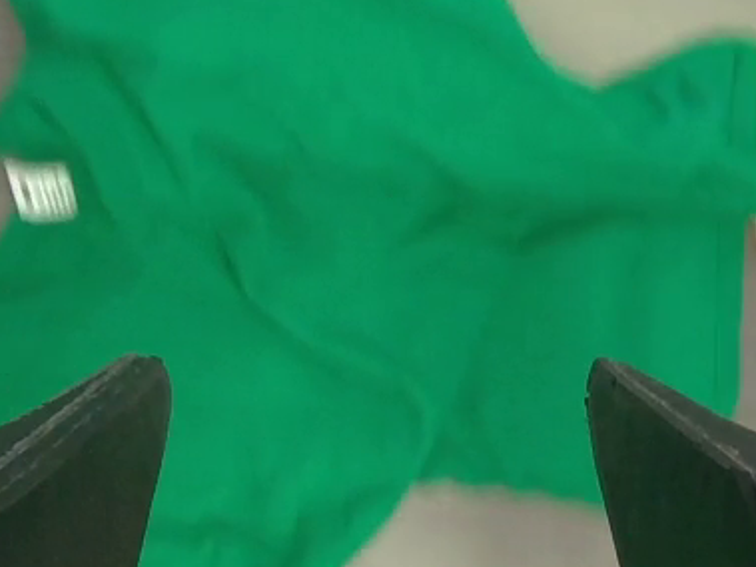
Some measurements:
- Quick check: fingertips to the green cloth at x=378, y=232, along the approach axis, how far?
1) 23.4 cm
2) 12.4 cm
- 1
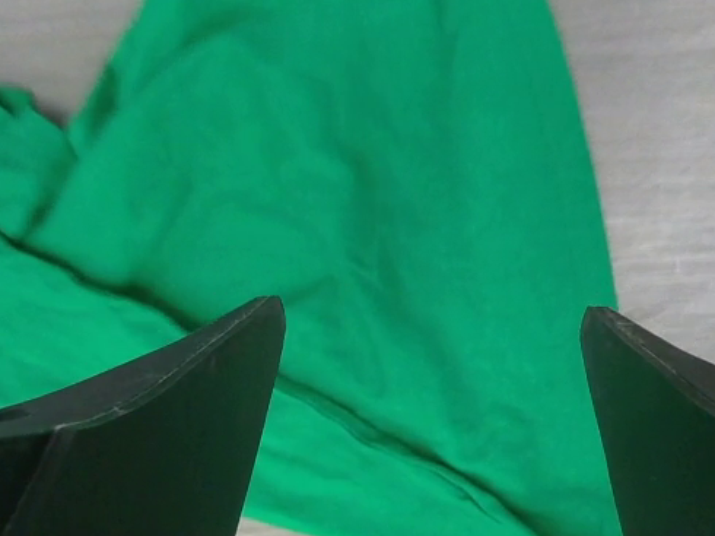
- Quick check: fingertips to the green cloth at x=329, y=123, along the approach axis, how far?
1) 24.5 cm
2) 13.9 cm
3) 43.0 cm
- 2
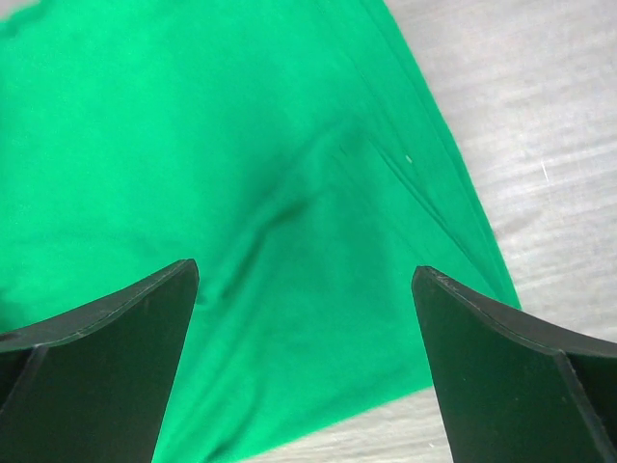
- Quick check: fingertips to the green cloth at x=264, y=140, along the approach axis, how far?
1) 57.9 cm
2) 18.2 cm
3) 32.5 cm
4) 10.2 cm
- 4
